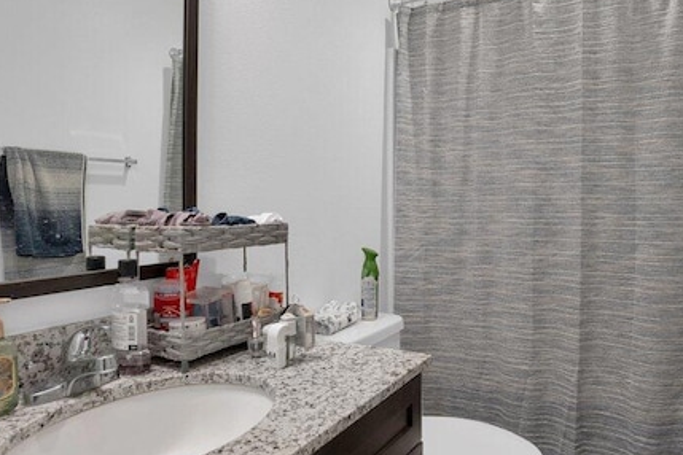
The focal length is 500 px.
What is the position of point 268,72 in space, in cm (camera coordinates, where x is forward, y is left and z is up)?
(153, 22, 47)

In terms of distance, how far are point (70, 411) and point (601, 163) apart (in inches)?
69.2

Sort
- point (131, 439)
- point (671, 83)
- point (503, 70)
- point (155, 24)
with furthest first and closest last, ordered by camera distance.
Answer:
point (503, 70) → point (671, 83) → point (155, 24) → point (131, 439)

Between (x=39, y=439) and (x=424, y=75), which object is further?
(x=424, y=75)

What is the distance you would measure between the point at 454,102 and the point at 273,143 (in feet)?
2.99

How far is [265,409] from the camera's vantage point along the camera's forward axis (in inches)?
38.4

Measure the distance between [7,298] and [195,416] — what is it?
397mm

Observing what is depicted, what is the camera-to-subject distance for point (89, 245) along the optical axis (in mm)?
1106

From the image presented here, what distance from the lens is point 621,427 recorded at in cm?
177

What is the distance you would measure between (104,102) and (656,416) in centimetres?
196

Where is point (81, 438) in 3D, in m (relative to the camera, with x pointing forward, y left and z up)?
(0.90, 0.43, -0.36)

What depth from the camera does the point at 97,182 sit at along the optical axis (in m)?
1.12

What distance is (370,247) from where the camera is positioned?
2106 mm

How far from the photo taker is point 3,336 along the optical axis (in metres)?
0.88

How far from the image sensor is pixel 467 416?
2079 mm

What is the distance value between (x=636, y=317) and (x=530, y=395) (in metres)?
0.50

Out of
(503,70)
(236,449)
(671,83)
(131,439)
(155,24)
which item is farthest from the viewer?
(503,70)

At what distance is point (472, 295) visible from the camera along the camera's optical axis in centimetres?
204

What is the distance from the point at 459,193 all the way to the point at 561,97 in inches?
21.6

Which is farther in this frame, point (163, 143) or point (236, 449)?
point (163, 143)

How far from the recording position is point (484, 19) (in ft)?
6.54

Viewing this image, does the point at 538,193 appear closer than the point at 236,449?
No

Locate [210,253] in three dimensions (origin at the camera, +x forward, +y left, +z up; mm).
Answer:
(1371, 343, -69)
